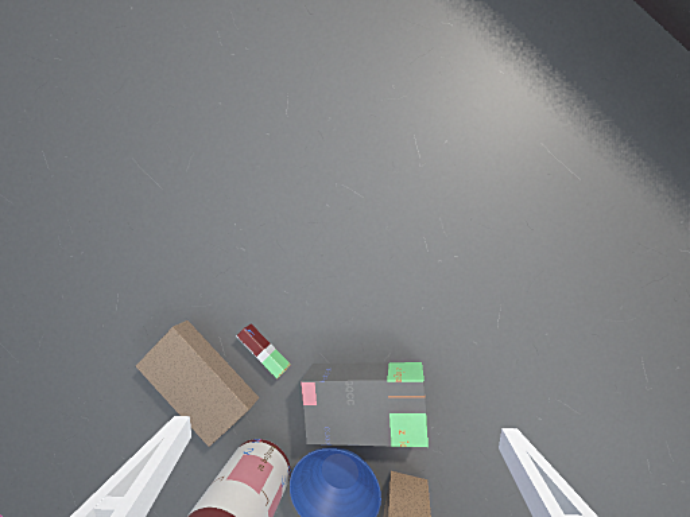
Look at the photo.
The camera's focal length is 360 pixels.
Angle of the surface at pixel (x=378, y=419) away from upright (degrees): 90
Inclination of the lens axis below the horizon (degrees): 79
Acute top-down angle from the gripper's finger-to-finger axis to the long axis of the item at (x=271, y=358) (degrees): 43
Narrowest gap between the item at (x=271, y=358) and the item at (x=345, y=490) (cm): 7.6
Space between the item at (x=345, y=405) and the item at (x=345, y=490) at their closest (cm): 0.9
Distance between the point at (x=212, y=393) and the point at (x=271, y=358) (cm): 7.2
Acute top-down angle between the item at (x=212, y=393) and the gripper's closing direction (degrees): 44
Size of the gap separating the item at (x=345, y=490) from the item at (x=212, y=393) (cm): 7.0
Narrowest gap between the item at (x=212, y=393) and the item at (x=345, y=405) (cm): 6.2
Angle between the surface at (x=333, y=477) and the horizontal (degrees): 1
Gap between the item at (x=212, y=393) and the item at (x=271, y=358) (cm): 4.0
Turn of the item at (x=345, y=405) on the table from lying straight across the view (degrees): 4
